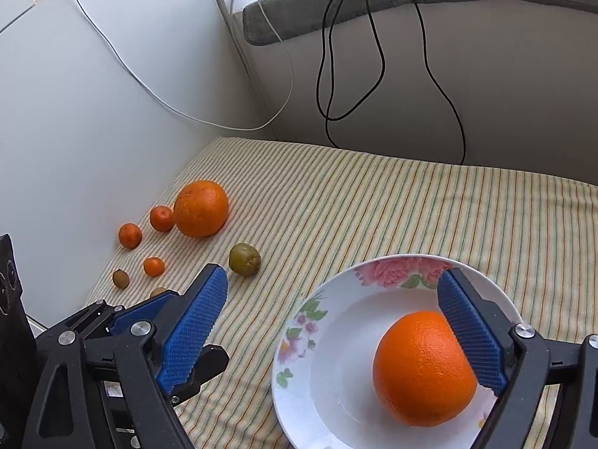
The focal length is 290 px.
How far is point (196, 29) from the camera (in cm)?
42.7
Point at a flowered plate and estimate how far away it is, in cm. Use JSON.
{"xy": [331, 415], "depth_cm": 15.9}
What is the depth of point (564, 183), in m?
0.245
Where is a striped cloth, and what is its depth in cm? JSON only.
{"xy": [318, 197], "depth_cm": 33.0}
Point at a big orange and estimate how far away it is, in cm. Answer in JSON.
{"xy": [200, 208], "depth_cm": 30.9}
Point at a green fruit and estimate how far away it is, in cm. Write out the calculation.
Location: (245, 259)
Edges: (229, 254), (260, 265)
Size in the image = sqrt((260 - 229)**2 + (265 - 254)**2) = 33 px
Real size ~ 3.2 cm
Distance from the camera = focal length * real size / size in the image = 290 * 3.2 / 33 = 28.1 cm
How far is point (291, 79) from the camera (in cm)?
50.2
